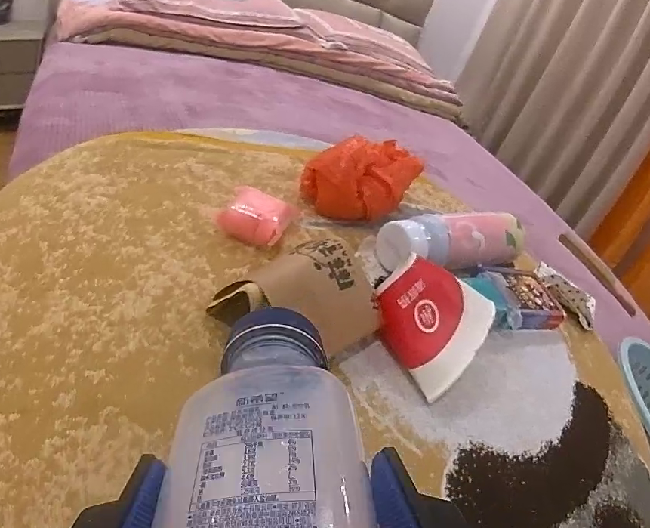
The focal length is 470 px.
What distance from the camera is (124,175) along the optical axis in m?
0.322

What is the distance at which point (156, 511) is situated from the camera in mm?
94

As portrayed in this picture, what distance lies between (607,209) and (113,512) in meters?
2.327

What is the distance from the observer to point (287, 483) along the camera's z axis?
0.307ft

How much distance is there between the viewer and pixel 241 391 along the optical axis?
0.400ft

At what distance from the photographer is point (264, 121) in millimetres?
1075

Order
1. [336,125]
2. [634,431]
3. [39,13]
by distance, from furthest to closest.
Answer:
1. [39,13]
2. [336,125]
3. [634,431]

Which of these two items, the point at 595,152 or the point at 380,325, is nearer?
the point at 380,325

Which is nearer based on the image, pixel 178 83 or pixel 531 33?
pixel 178 83

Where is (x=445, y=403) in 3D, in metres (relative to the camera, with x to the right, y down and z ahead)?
(0.076, 0.083, 0.271)

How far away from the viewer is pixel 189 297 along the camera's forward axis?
25.4cm

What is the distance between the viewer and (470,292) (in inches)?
11.94

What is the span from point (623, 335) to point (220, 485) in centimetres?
126.6

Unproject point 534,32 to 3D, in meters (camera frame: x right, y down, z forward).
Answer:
(1.203, -1.363, 2.233)

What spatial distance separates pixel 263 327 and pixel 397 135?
1359mm

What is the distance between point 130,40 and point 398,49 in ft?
3.763

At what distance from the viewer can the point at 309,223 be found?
36.5cm
